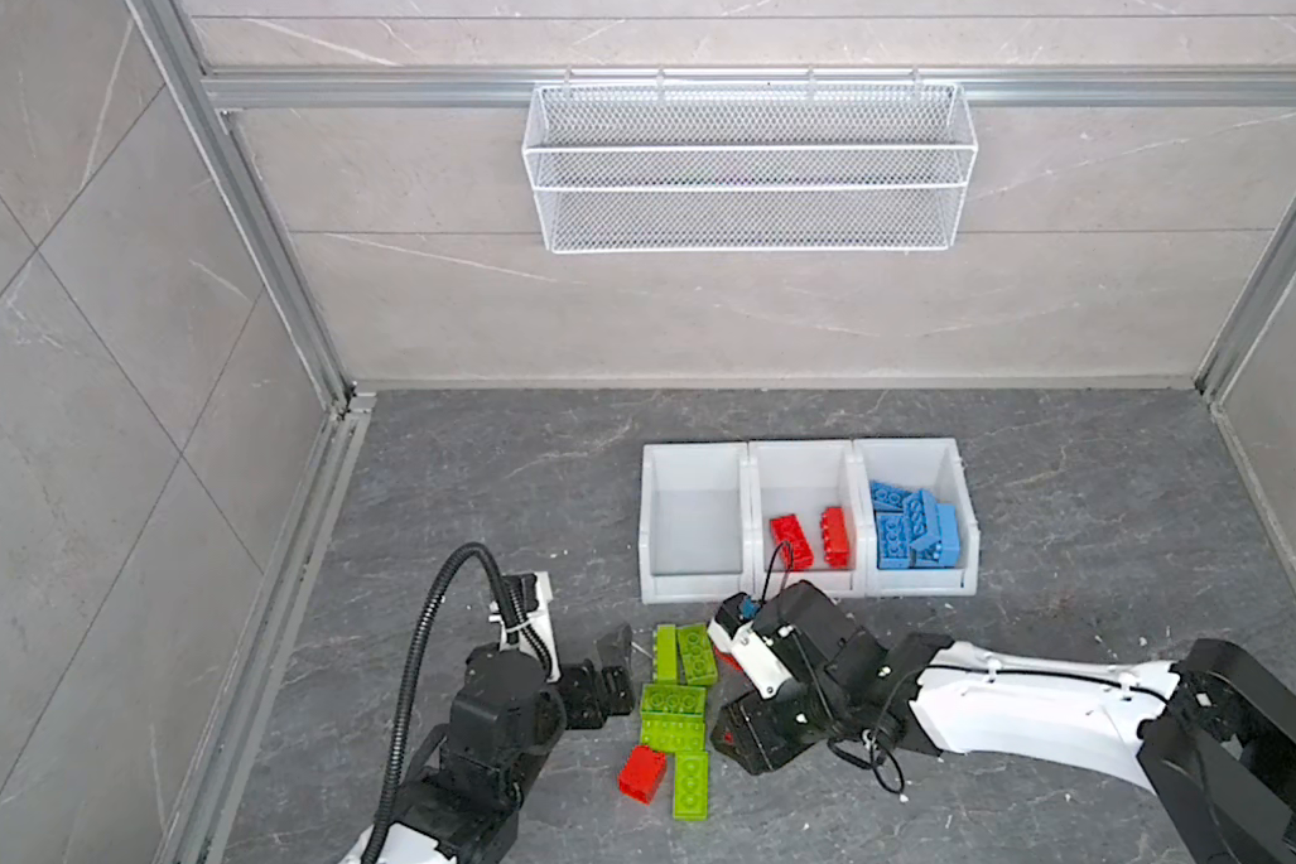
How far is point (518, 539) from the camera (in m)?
1.077
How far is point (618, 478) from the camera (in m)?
1.135
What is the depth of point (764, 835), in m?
0.863
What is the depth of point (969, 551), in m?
0.997
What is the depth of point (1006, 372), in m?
1.267
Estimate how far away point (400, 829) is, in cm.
60.1
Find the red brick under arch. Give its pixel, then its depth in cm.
(836, 524), 105.4 cm
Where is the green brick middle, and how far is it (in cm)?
(655, 700), 92.7 cm
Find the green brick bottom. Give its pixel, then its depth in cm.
(690, 773), 89.2 cm
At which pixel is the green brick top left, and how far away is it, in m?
(665, 638), 0.956 m
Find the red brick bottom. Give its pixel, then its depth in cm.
(795, 548), 104.9 cm
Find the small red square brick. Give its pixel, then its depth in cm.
(642, 767), 88.9 cm
